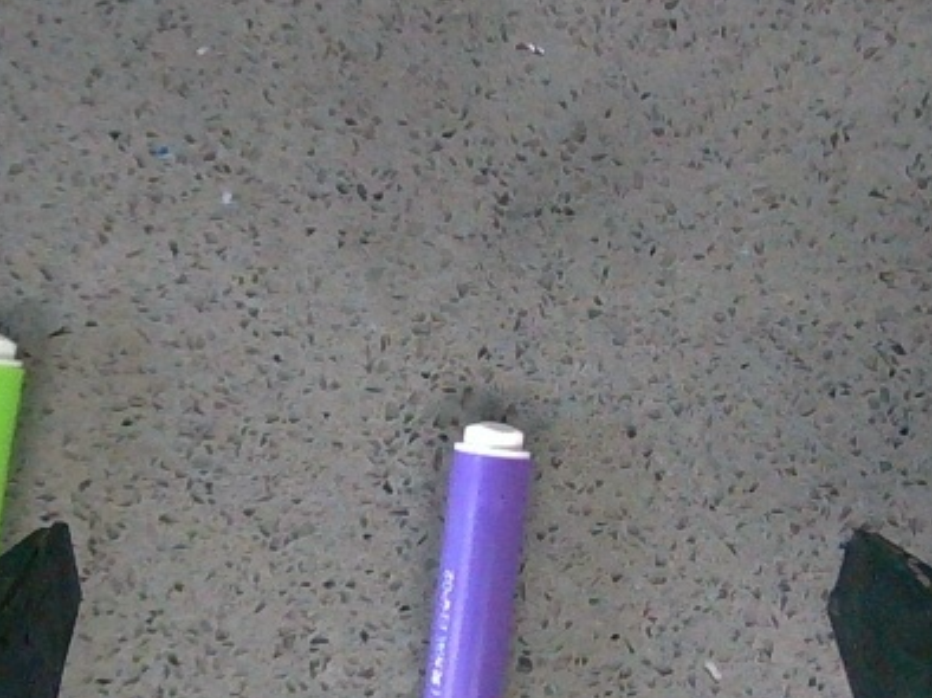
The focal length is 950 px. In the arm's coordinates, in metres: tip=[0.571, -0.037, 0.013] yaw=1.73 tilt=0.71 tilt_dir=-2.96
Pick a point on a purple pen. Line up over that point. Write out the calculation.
Purple pen: pixel (464, 661)
Where the gripper would land: (408, 558)
Error right in the picture ≈ 0.011 m
Error up in the picture ≈ -0.019 m
Picture right, in the arm's axes = (cos(yaw), sin(yaw)) = (cos(1.73), sin(1.73)) = (-0.159, 0.987)
Picture up, in the arm's axes = (-sin(yaw), cos(yaw)) = (-0.987, -0.159)
Move = error right × picture right + error up × picture up = 0.011 × (-0.159, 0.987) + (-0.019) × (-0.987, -0.159) = (0.017, 0.014) m
Goal = tip + move = (0.571, -0.037) + (0.017, 0.014) = (0.588, -0.023) m
Length of the move = √(0.017² + 0.014²) = 0.022 m
Lined up already (within 0.02 m)? 0.022 ≥ 0.02, so no
